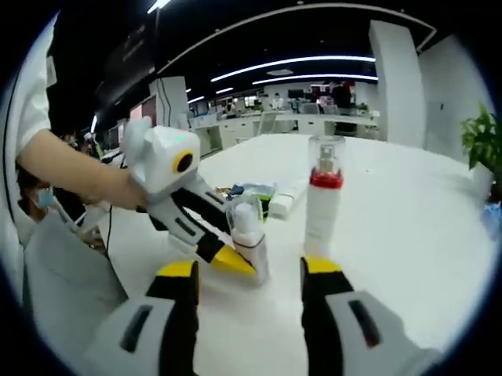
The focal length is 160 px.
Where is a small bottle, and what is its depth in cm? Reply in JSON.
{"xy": [245, 215], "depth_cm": 13.7}
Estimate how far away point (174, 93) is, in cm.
383.9
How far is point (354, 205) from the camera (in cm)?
29.4
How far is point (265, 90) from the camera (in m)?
5.030
